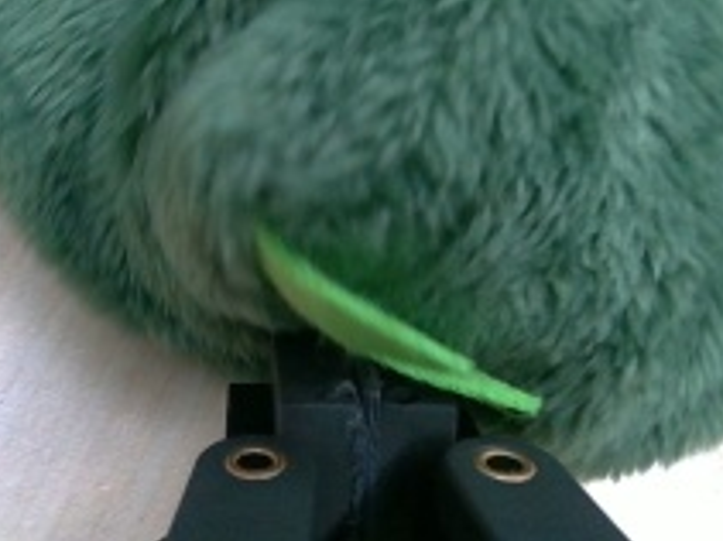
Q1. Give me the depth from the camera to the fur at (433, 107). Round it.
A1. Approximately 0.08 m.

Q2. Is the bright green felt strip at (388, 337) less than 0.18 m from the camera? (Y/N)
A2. Y.

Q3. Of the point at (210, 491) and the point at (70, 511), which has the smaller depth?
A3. The point at (210, 491).

